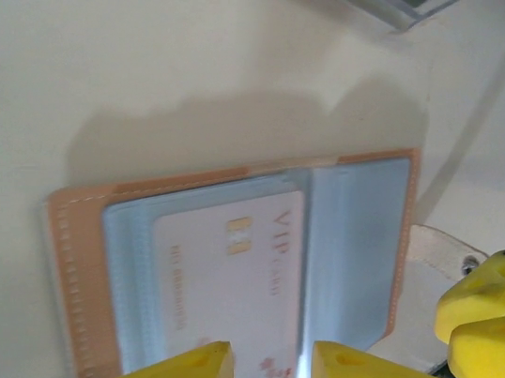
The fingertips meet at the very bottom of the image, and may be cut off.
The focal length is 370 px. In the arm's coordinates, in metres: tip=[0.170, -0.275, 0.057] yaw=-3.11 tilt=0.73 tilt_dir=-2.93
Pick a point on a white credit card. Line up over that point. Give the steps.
White credit card: at (228, 271)
Spot straight below the gripper: (209, 312)
Gap right in the picture: about 0.007 m
Gap up in the picture: about 0.012 m
Picture right, in the arm's axes = (cos(yaw), sin(yaw)) = (cos(-3.11), sin(-3.11)) = (-1.000, -0.032)
Picture up, in the arm's axes = (-sin(yaw), cos(yaw)) = (0.032, -1.000)
Move = gap right * picture right + gap up * picture up = 0.007 * (-1.000, -0.032) + 0.012 * (0.032, -1.000) = (-0.007, -0.012) m
Target = tip + move = (0.170, -0.275) + (-0.007, -0.012) = (0.163, -0.287) m
Length of the move = sqrt((-0.007)^2 + (-0.012)^2) = 0.014 m
Lined up already (within 0.02 m)? 0.014 < 0.02, so yes
